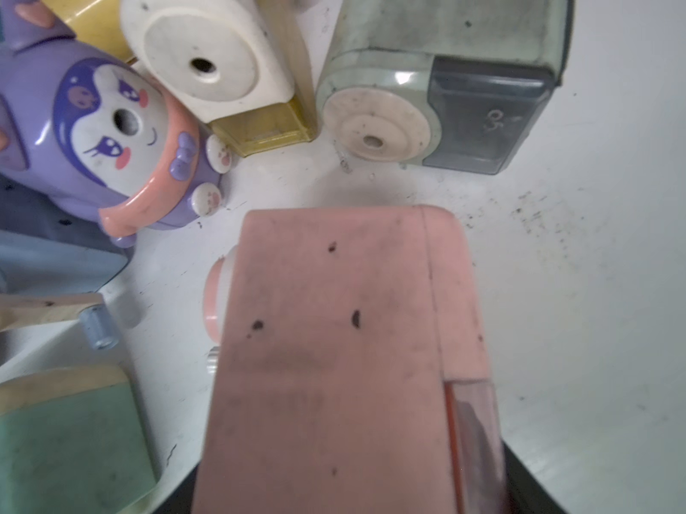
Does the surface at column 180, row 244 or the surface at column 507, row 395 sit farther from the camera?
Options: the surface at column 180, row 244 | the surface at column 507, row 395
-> the surface at column 180, row 244
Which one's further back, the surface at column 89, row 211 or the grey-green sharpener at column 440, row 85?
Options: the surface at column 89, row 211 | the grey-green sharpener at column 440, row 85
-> the surface at column 89, row 211
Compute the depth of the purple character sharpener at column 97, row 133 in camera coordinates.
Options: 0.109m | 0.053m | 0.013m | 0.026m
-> 0.109m
